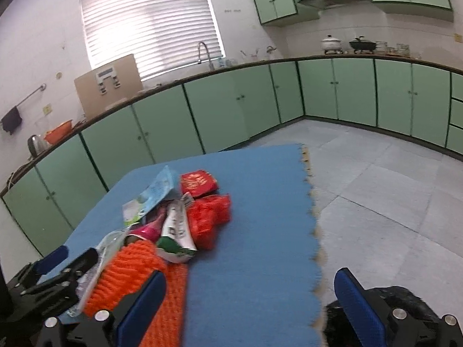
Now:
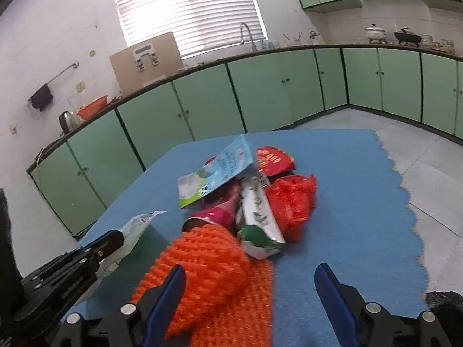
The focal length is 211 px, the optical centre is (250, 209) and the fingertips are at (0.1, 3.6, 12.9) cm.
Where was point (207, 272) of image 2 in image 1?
[137, 274]
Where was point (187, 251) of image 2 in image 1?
[125, 260]
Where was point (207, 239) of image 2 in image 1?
[138, 252]
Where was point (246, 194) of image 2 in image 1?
[169, 213]
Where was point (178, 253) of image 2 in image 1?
[119, 262]
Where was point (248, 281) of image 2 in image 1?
[166, 280]
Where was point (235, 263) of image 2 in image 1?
[156, 268]
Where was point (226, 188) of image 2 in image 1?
[156, 210]
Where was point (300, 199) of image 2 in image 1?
[206, 215]
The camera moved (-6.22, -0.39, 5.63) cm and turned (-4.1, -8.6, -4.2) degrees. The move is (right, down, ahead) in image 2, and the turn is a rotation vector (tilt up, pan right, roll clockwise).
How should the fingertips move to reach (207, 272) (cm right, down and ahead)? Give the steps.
Match in image 1: (137, 274)
Lens distortion: too large to triangulate
Estimated depth ≈ 14.6 cm
Right of the camera ≈ -3.1 cm
Down from the camera ≈ 4.5 cm
Offset = (right, down, depth) - fingertips = (-3.1, 4.5, 14.6) - (0.1, 3.6, 12.9) = (-3.2, 0.9, 1.7) cm
Between the fingers? maybe
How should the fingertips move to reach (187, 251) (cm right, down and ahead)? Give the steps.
Match in image 1: (125, 260)
Lens distortion: too large to triangulate
Estimated depth ≈ 16.7 cm
Right of the camera ≈ -5.3 cm
Down from the camera ≈ 3.4 cm
Offset = (right, down, depth) - fingertips = (-5.3, 3.4, 16.7) - (0.1, 3.6, 12.9) = (-5.4, -0.2, 3.8) cm
Between the fingers? no
